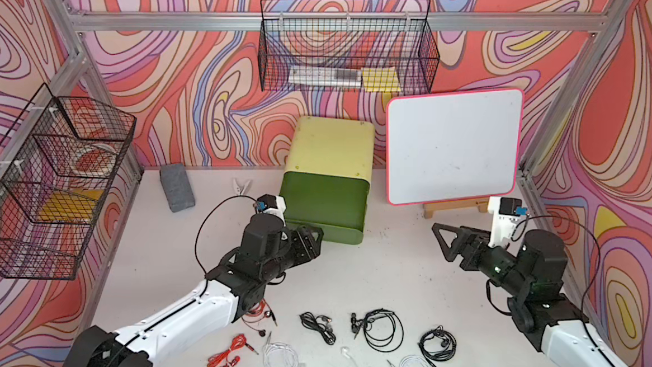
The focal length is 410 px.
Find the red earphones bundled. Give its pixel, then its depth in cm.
(239, 340), 88.4 cm
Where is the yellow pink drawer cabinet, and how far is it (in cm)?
(323, 145), 97.3 cm
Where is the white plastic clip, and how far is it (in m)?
(239, 191), 1.144 m
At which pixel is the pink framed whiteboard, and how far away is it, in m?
(449, 146), 1.027 m
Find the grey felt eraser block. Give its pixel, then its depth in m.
(174, 178), 1.166 m
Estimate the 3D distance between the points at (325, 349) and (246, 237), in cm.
37.3
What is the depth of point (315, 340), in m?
0.897
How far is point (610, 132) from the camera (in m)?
0.889
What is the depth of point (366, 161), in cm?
92.7
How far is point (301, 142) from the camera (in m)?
0.980
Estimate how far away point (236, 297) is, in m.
0.601
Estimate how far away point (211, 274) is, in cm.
63.1
